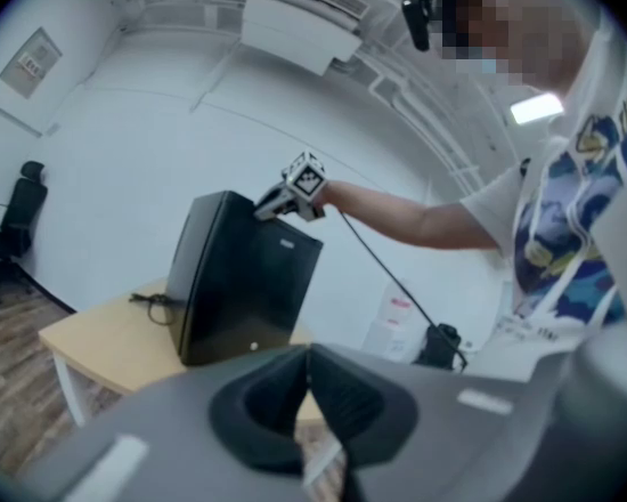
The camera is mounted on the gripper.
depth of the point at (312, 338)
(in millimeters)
The point at (312, 338) sits about 914 mm away.

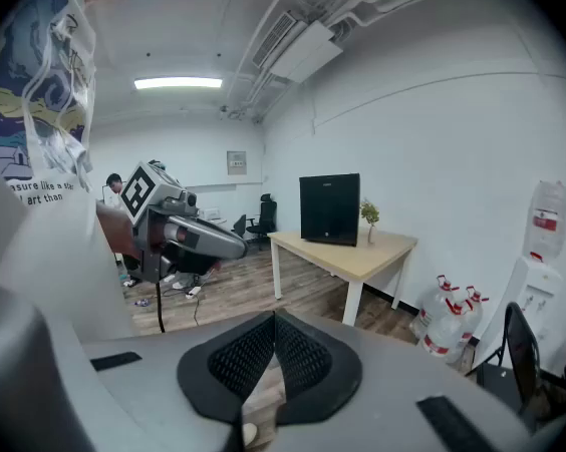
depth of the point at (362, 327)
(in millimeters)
The point at (362, 327) sits about 1088 mm away.

